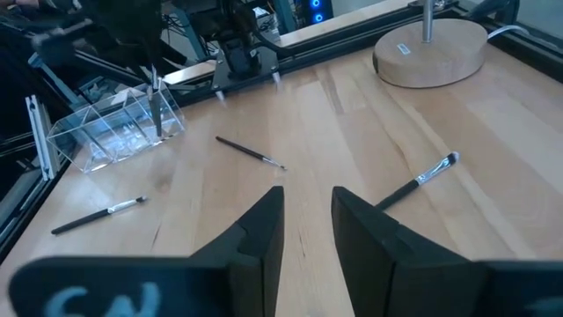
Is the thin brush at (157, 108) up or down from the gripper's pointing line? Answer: Move the gripper down.
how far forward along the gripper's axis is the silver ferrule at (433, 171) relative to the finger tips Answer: 158 mm in the pointing direction.
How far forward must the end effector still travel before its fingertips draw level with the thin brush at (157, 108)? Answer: Still 364 mm.
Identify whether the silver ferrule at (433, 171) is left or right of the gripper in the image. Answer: From what I can see, right.
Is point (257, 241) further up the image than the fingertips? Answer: No.
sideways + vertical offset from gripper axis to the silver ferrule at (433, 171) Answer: Move 140 mm right and 54 mm down.
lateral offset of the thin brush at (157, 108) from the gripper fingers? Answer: It's 211 mm left.
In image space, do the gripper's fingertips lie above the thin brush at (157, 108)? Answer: No.
